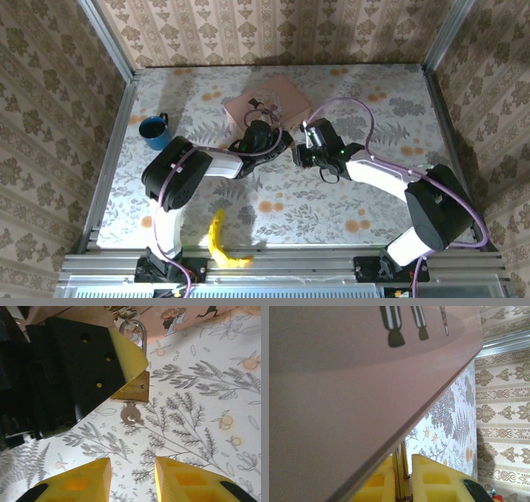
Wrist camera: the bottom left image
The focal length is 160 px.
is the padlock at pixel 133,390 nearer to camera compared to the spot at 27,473 Yes.
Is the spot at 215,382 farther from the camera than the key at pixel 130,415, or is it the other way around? spot at 215,382
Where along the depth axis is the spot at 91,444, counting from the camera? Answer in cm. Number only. 18.7
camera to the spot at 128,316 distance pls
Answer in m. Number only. 0.139
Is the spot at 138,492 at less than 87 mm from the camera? No.
